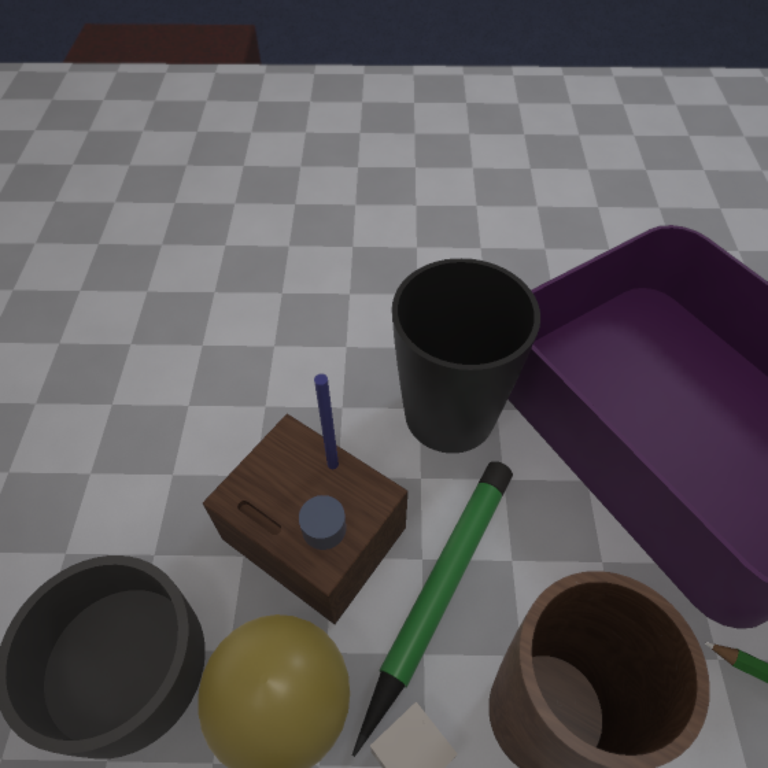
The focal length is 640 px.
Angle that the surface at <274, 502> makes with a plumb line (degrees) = 90
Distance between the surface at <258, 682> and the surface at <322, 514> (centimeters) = 6.5
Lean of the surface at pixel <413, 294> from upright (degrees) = 4
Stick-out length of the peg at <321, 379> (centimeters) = 6.5
